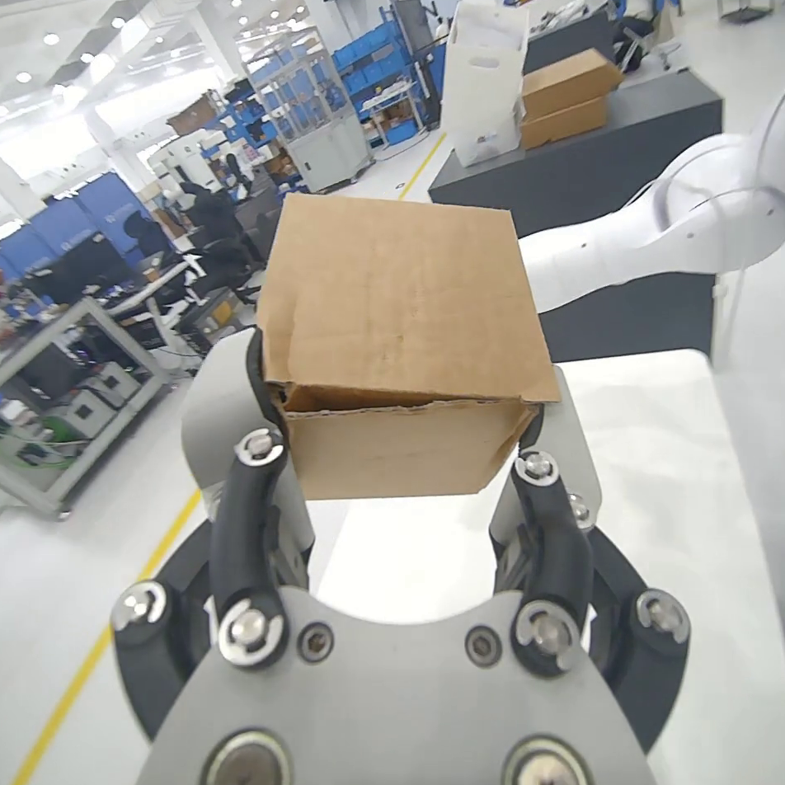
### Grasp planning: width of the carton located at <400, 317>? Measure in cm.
Roughly 7.8 centimeters.

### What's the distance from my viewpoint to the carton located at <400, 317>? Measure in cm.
Roughly 11.1 centimeters.

